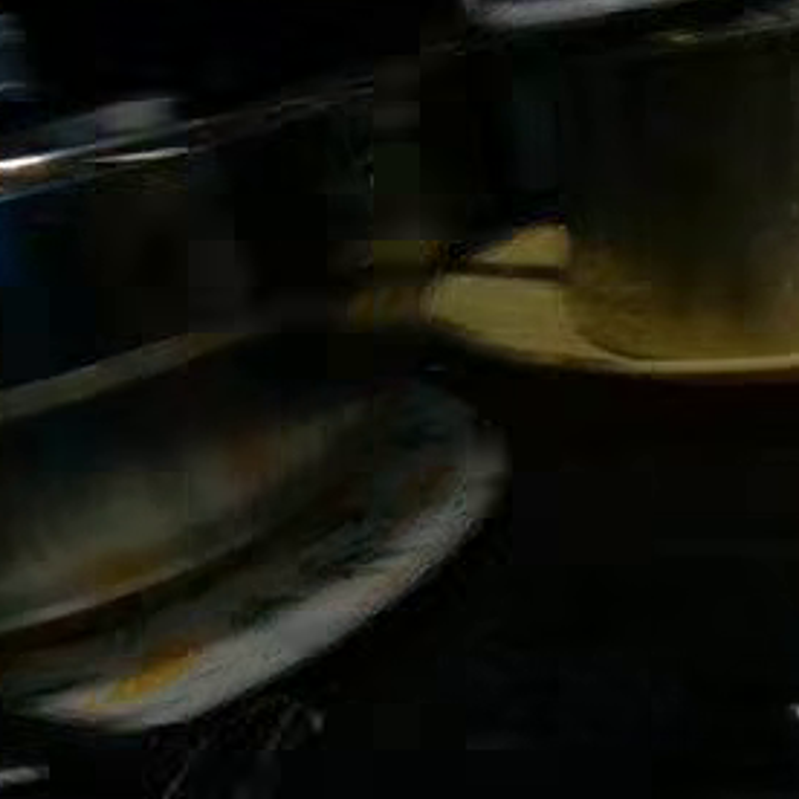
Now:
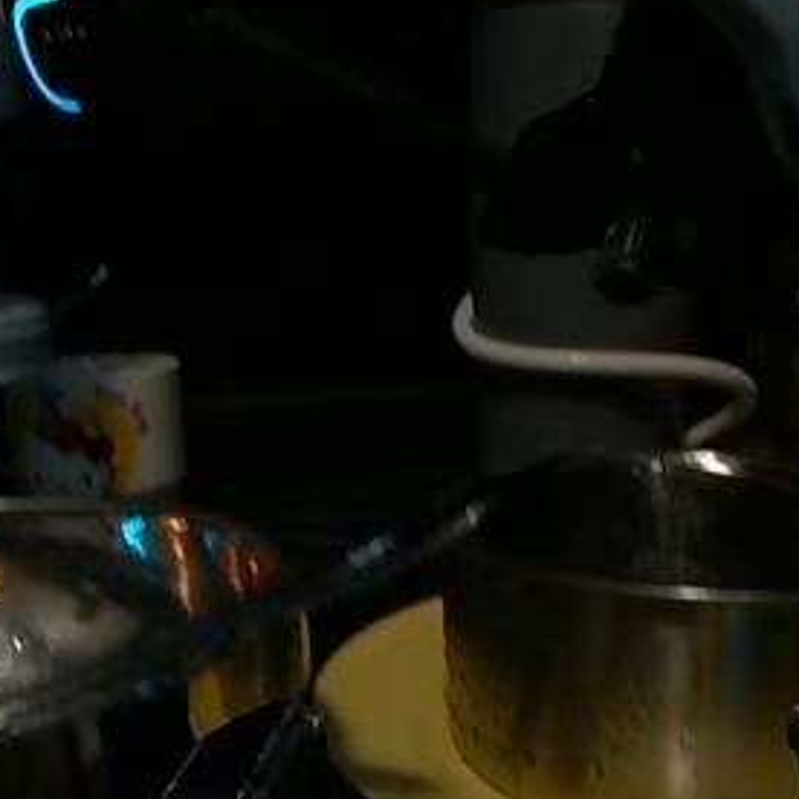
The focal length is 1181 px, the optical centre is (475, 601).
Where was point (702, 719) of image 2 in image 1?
out of view
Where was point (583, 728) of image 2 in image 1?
[745, 237]
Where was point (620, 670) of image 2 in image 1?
[783, 149]
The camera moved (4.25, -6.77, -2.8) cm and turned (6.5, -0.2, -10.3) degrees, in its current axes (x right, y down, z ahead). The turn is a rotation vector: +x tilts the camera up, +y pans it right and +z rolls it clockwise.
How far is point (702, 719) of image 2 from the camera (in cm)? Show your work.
Match in image 1: out of view, so can't triangulate
Depth ≈ 27.3 cm
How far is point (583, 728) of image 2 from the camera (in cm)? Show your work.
Match in image 1: (745, 237)
Lens distortion: small
With the camera's turn undone = (745, 237) rotated by (-6.5, 0.2, 10.3) degrees = (790, 431)
Parallax in y = 431 − 728 = -297 px
Pixels from centre = 431 − 601 = -170 px
Depth = (focal length × move down − pixels from centre × move ahead) ÷ parallax = (1181 × (-6.77) − (-170) × (-2.8)) ÷ (-297) = (-7995.37 − 476) ÷ (-297) = -8471.37 ÷ (-297) = 28.5 cm
